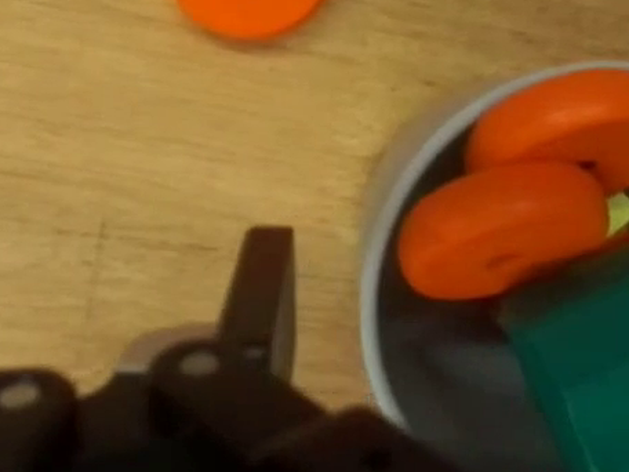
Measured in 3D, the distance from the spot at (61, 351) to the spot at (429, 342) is 83 mm.
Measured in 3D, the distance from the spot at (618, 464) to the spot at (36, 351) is 129 mm.
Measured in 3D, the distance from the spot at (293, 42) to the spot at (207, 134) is 28 mm.
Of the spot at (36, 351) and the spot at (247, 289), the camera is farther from the spot at (36, 351).
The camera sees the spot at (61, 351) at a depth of 235 mm.
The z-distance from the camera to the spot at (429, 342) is 222 mm.
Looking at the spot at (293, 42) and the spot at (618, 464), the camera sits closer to the spot at (618, 464).
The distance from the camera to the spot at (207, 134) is 226 mm.
